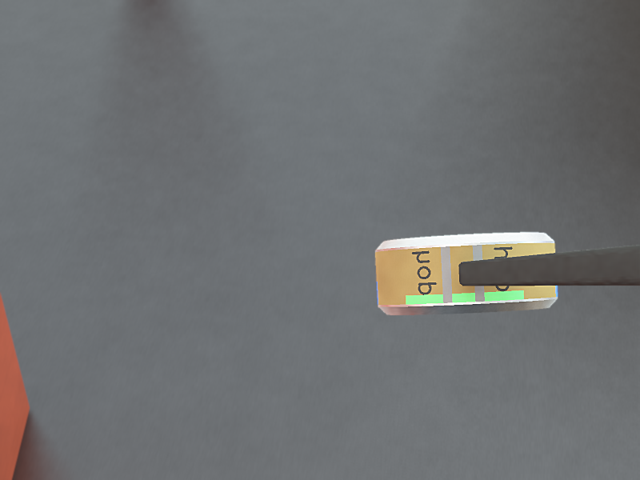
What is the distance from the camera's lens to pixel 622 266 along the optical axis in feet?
1.503

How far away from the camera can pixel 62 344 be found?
1873 millimetres

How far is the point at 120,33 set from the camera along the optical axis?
2651mm

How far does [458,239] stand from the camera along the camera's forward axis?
511 mm

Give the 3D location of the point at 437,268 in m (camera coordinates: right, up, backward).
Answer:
(0.052, -0.013, -0.512)

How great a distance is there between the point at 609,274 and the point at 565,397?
135.6cm

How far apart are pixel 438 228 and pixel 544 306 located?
1.569 m

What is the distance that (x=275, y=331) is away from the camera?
189.0 cm

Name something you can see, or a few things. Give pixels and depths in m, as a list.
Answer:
- can (436, 274): 0.512 m

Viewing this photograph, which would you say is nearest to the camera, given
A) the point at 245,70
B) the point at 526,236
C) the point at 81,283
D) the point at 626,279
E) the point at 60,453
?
the point at 626,279

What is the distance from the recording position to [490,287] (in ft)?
1.668

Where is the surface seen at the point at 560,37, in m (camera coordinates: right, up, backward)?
(0.546, 0.460, -2.614)

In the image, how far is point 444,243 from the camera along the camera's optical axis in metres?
0.512

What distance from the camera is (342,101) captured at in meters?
2.420

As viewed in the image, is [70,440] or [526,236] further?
[70,440]

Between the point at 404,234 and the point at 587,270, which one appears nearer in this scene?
the point at 587,270

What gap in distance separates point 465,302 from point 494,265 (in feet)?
0.084

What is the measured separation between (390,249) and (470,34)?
2175 mm
